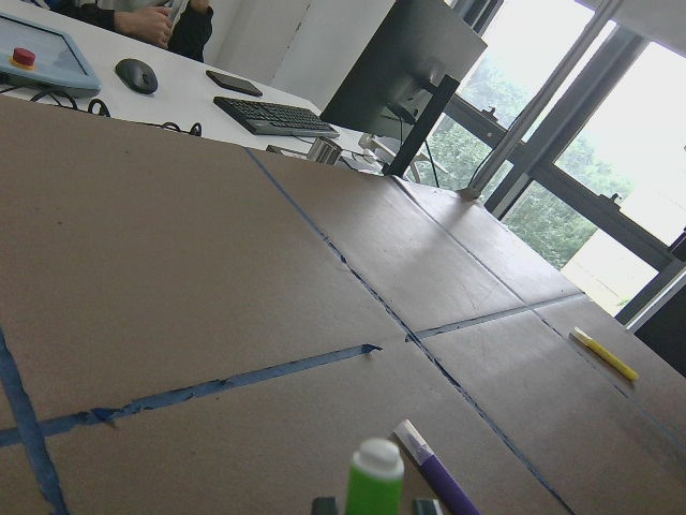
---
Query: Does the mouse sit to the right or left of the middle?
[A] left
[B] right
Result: A
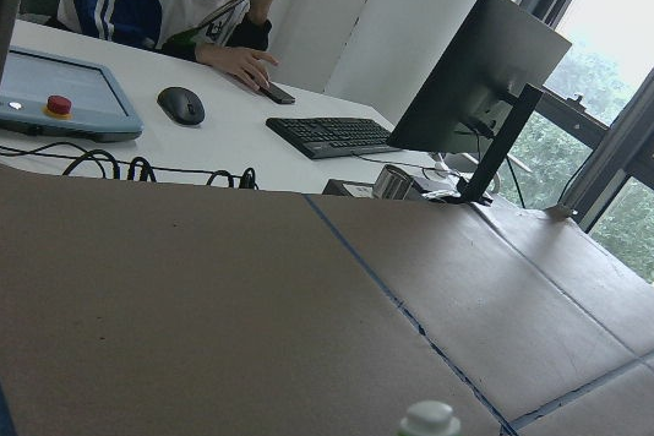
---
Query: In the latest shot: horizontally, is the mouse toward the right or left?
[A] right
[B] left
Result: B
